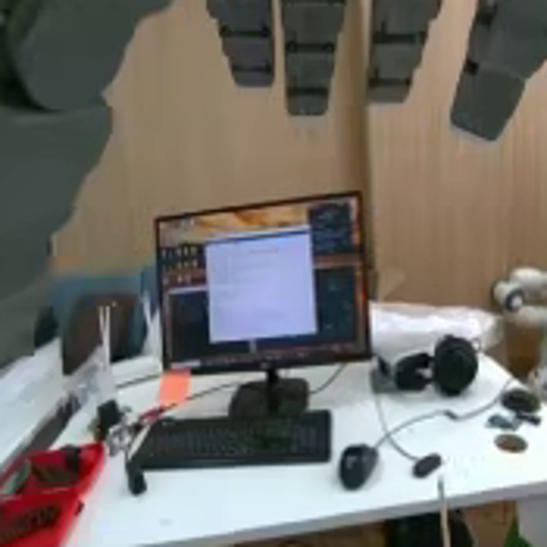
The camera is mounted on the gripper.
Operator: hey which is further back, point (98, 432) or point (223, 201)
(A) point (223, 201) (B) point (98, 432)
Robot: (A) point (223, 201)
Operator: hey which is further back, point (151, 126) or point (345, 320)
(A) point (151, 126) (B) point (345, 320)
Robot: (A) point (151, 126)
Operator: hey which is further back, the monitor seen at (264, 289) or point (501, 273)
(A) point (501, 273) (B) the monitor seen at (264, 289)
Robot: (A) point (501, 273)
Operator: hey which is further back, point (495, 461) or point (507, 307)
(A) point (495, 461) (B) point (507, 307)
Robot: (B) point (507, 307)
